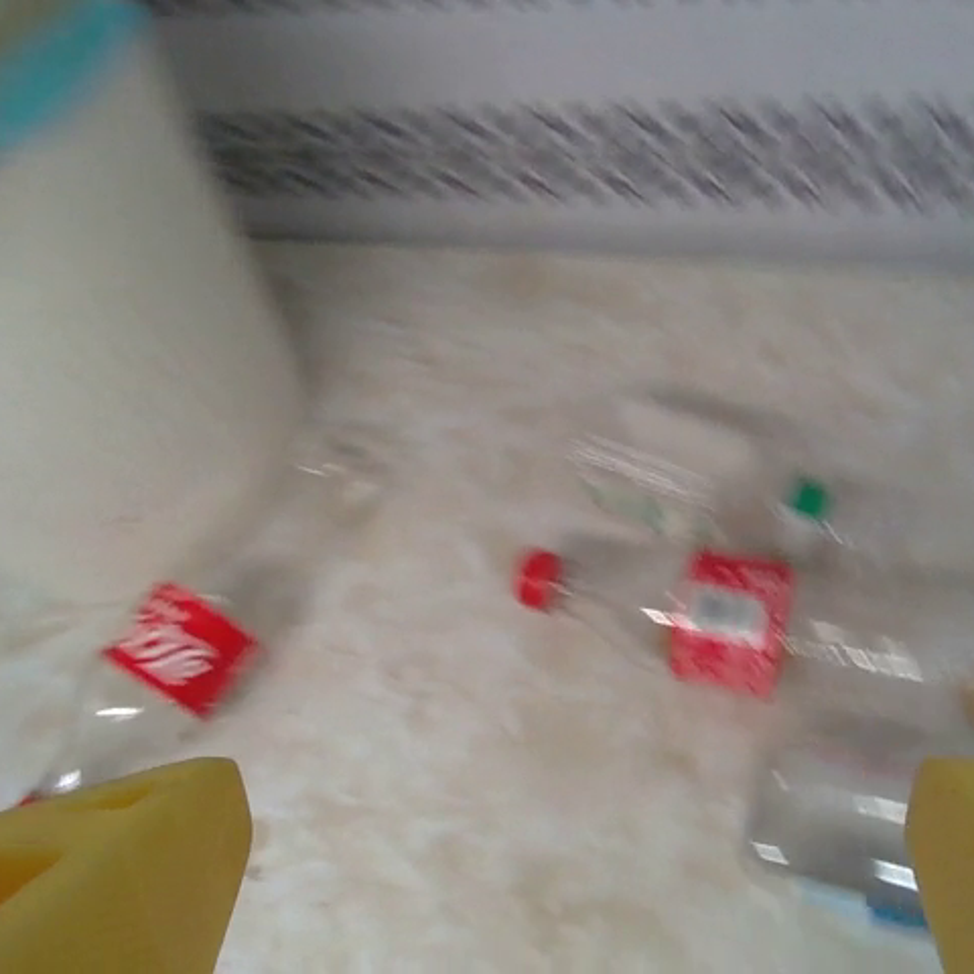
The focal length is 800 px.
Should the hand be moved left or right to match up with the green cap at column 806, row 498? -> right
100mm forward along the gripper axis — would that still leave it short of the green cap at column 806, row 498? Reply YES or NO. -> YES
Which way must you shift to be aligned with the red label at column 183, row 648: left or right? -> left
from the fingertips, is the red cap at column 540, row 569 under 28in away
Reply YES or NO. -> YES
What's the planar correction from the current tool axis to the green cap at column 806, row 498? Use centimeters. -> 11.3 to the right, then 9.8 down
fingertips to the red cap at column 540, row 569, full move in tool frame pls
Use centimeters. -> 1.6 to the left, then 12.9 down, then 26.7 forward
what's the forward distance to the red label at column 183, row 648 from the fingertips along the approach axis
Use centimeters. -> 24.1
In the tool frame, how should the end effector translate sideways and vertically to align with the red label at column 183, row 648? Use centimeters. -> 18.6 to the left, then 15.8 down
